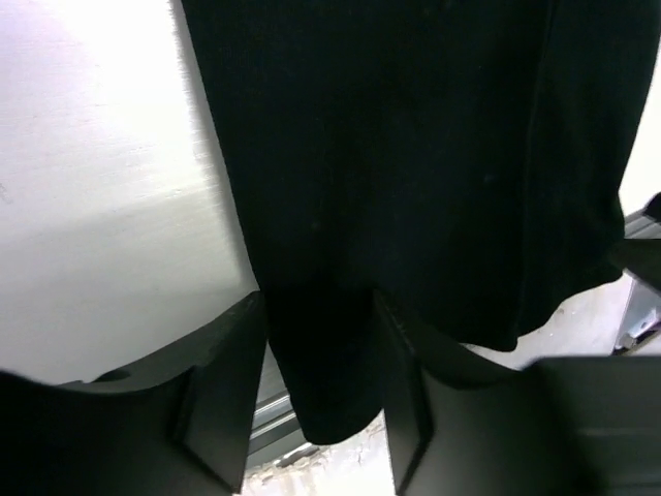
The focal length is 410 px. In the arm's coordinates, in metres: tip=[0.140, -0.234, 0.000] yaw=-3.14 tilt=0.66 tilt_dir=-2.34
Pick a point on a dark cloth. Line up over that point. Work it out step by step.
Dark cloth: at (426, 152)
Where the gripper would land: (317, 298)
Offset right in the picture ≈ 0.047 m
Offset up in the picture ≈ 0.049 m
Picture right, in the arm's axes = (cos(yaw), sin(yaw)) = (cos(-3.14), sin(-3.14)) = (-1.000, -0.002)
Picture up, in the arm's axes = (-sin(yaw), cos(yaw)) = (0.002, -1.000)
Move = offset right × picture right + offset up × picture up = 0.047 × (-1.000, -0.002) + 0.049 × (0.002, -1.000) = (-0.047, -0.049) m
New position = tip + move = (0.140, -0.234) + (-0.047, -0.049) = (0.093, -0.283) m
Distance to move = √((-0.047)² + (-0.049)²) = 0.068 m
Already lined up (within 0.02 m)? 0.068 ≥ 0.02, so no
